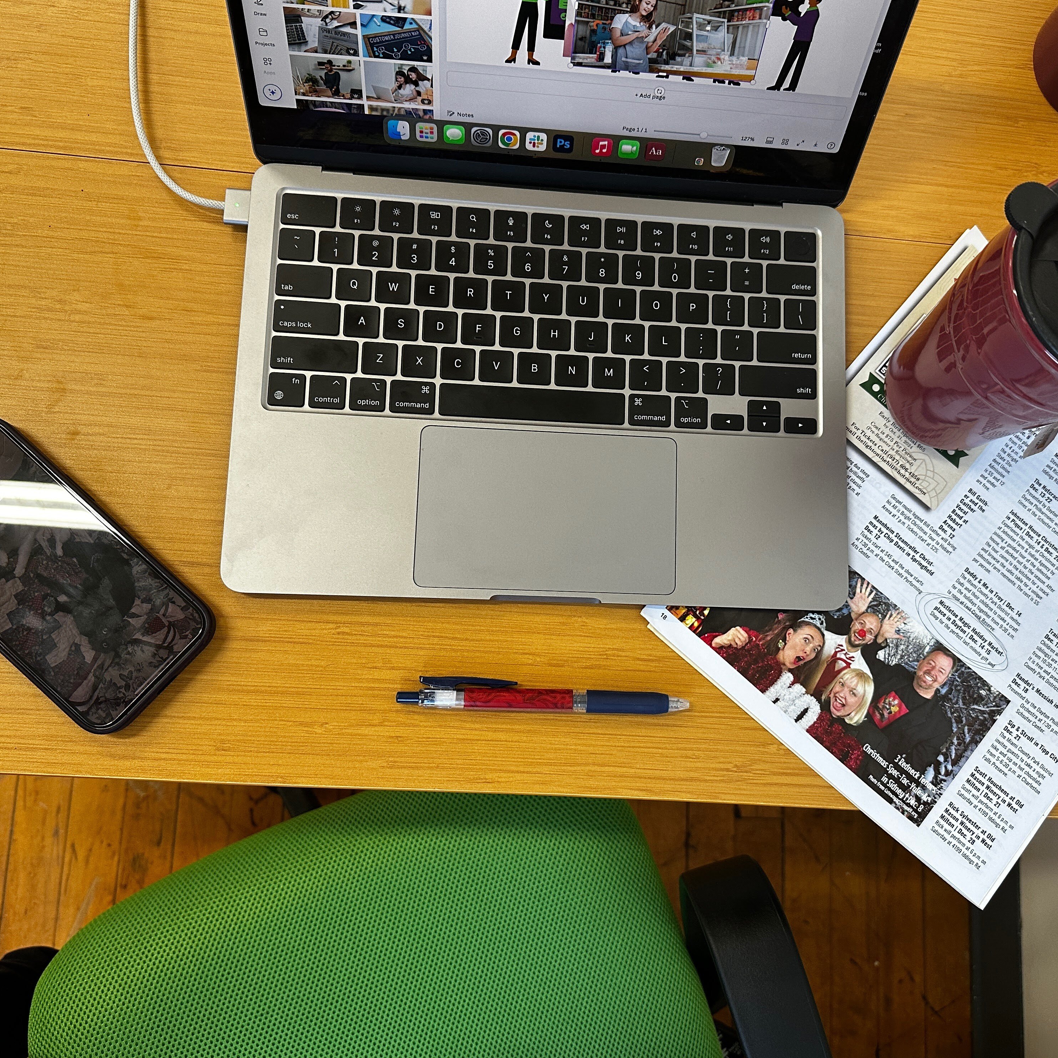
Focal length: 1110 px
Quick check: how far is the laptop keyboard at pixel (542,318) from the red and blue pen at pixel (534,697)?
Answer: Roughly 18.8 cm
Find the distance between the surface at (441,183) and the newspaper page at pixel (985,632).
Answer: Roughly 35.9 cm
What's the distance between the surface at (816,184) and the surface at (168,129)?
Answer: Roughly 33.8 cm
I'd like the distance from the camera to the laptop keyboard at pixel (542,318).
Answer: Roughly 55.4 cm
